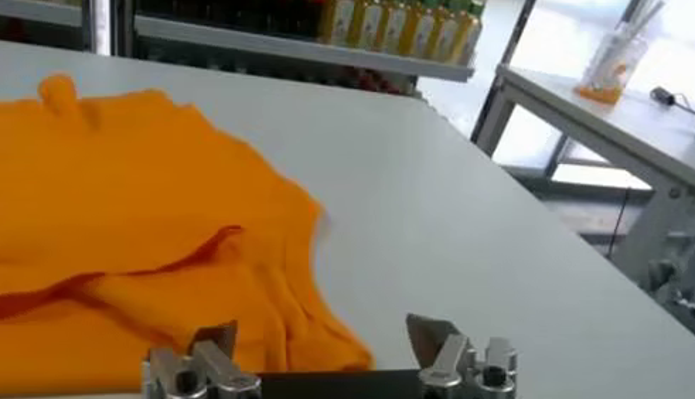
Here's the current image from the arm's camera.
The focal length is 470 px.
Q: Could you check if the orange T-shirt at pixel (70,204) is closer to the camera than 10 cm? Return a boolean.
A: False
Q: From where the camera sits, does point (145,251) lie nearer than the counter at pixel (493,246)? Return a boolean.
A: True
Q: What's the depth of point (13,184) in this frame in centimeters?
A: 31.7 cm.
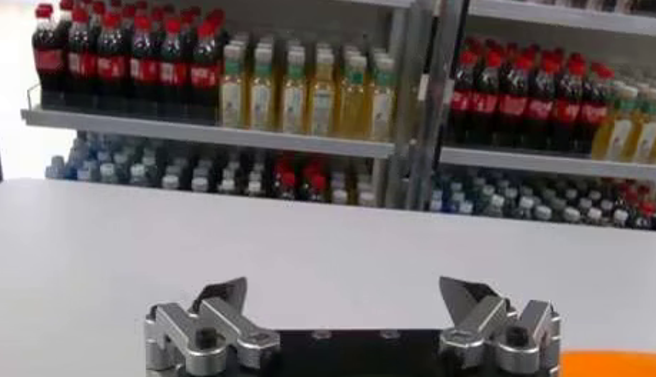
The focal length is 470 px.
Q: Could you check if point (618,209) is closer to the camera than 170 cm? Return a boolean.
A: True
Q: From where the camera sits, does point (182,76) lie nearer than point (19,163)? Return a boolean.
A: True
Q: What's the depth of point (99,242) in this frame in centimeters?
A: 49.6 cm.
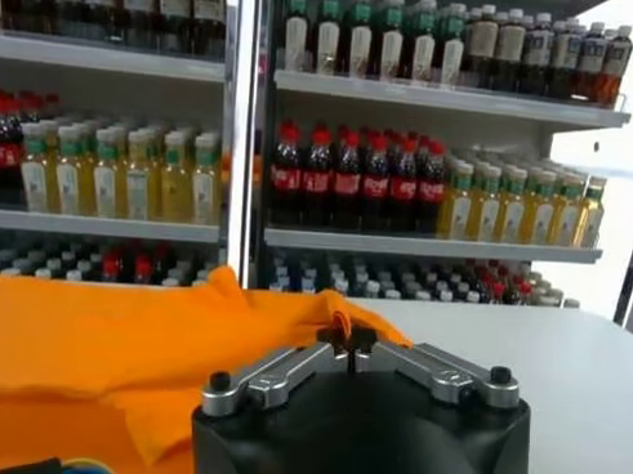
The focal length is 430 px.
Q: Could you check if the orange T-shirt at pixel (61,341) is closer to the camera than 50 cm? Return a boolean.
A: True
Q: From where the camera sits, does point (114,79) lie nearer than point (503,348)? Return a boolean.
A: False
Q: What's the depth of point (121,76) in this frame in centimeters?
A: 121.8 cm.
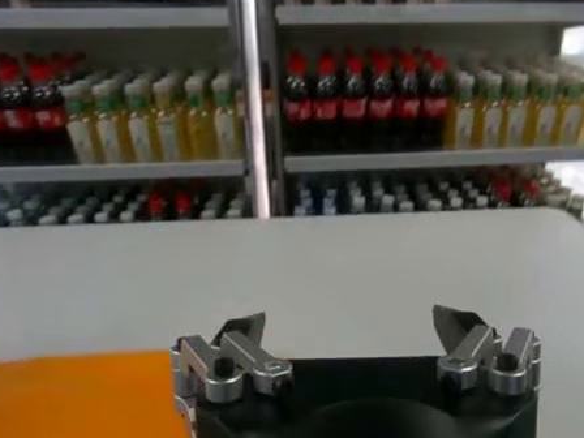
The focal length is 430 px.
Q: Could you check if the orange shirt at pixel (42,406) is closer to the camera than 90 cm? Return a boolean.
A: True
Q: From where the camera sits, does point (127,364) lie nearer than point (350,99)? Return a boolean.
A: True
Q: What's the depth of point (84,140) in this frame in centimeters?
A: 115.1 cm.
